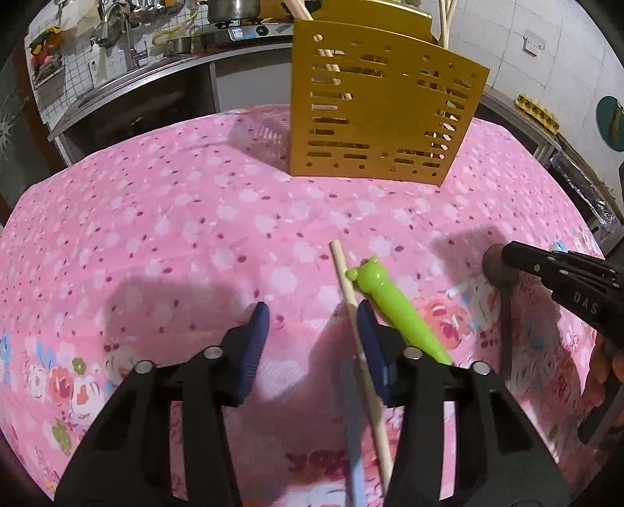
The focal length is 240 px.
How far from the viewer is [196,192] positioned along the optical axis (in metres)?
0.177

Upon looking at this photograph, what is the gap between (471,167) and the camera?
0.238 metres

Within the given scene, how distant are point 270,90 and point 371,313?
1.104 metres

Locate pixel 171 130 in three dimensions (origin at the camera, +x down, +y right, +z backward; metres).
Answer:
(-0.148, -0.176, -0.240)

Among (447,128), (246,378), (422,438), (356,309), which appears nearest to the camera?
(422,438)

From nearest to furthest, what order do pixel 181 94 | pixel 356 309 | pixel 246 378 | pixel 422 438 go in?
pixel 422 438 → pixel 246 378 → pixel 356 309 → pixel 181 94

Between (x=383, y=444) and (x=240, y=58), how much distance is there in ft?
3.475

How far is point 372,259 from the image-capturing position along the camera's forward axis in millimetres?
145

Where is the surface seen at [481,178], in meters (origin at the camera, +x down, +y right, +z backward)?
(-0.084, 0.203, -0.228)

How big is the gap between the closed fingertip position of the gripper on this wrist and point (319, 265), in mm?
30

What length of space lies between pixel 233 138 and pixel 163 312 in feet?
0.615

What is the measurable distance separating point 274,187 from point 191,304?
0.355 feet

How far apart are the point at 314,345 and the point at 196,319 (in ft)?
0.222

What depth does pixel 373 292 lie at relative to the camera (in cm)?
13.2

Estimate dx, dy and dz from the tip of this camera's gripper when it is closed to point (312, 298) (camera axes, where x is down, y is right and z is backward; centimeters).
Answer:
(-0.6, 0.1, -0.4)

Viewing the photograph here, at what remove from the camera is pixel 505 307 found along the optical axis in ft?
0.443

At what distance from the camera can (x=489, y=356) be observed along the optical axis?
4.50 inches

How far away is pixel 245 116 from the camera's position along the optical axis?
25.7 centimetres

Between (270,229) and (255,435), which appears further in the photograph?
(270,229)

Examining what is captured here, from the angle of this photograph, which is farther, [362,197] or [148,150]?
[148,150]

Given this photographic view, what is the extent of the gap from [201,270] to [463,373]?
0.145 meters

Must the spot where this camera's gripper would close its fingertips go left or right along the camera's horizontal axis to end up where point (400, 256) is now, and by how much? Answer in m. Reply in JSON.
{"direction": "right", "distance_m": 0.060}

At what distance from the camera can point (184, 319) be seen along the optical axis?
12.0 centimetres

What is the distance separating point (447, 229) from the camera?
0.173 meters

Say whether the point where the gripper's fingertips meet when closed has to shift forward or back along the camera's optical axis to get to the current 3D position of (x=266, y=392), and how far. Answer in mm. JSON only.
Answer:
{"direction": "back", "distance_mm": 28}

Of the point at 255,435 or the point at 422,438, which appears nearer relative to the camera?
the point at 422,438

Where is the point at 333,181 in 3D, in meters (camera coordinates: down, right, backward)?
(-0.056, 0.018, -0.195)
